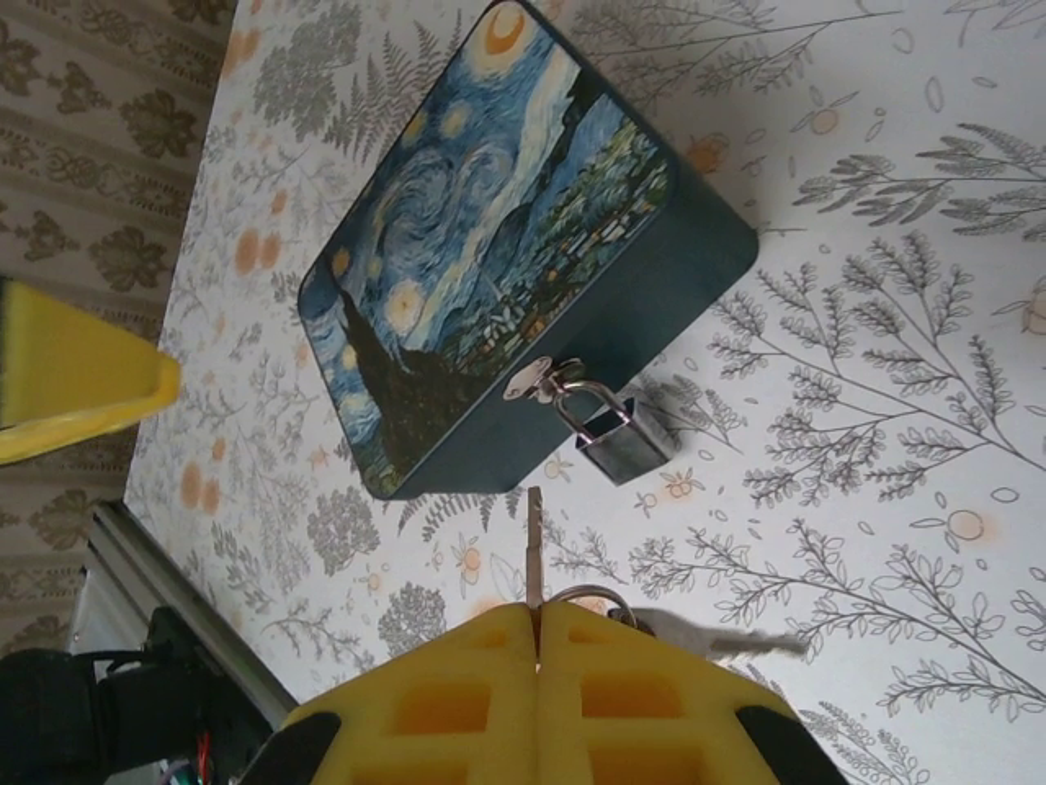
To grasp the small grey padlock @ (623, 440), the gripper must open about 3.0 cm.
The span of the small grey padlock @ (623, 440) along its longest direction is 4.8 cm.
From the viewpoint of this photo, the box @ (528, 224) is 22.1 cm away.
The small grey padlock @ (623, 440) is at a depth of 24.6 cm.
